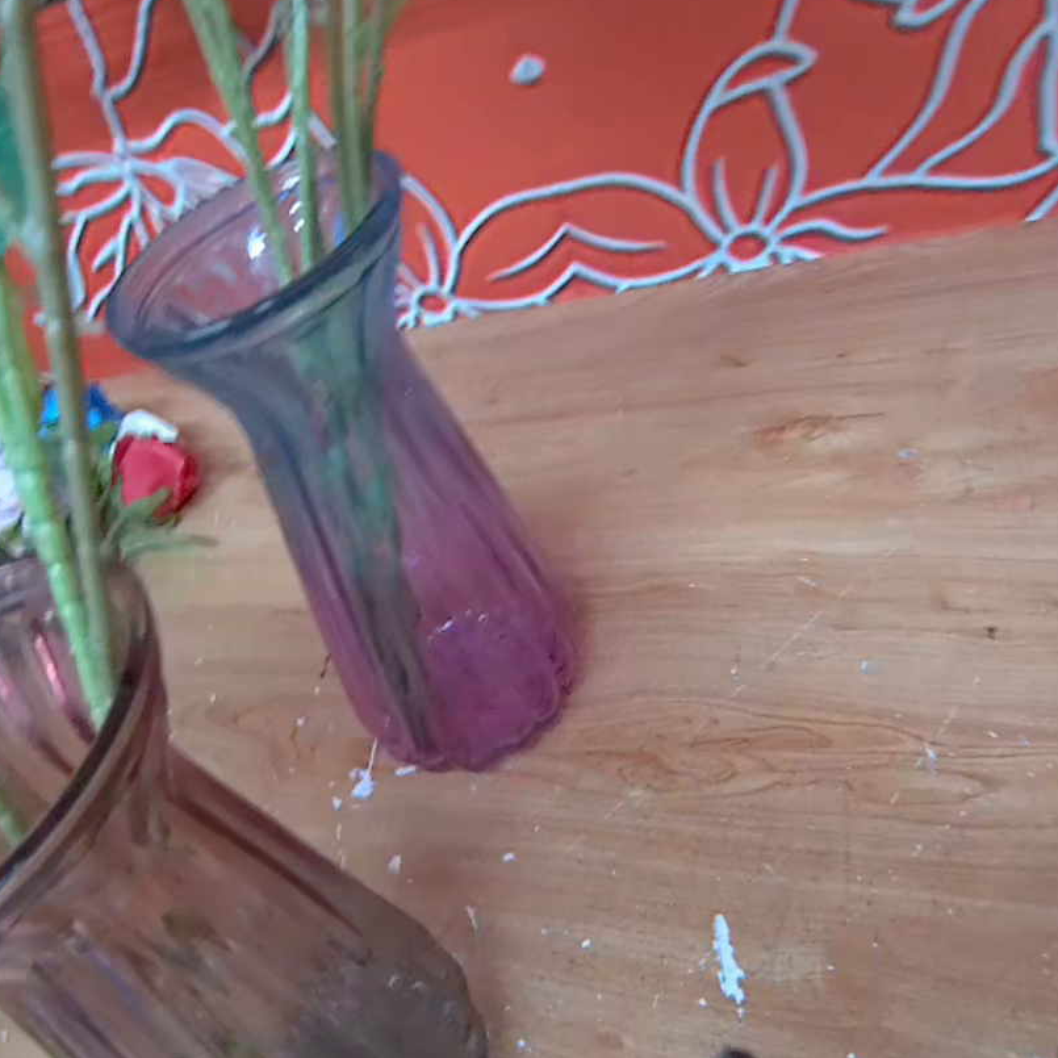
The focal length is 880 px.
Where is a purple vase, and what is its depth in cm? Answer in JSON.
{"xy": [440, 613], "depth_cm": 34.5}
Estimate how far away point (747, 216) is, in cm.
57.1
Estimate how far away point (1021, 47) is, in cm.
47.1
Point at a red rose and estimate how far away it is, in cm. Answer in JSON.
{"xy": [151, 465], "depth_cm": 60.9}
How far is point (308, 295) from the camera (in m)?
0.24
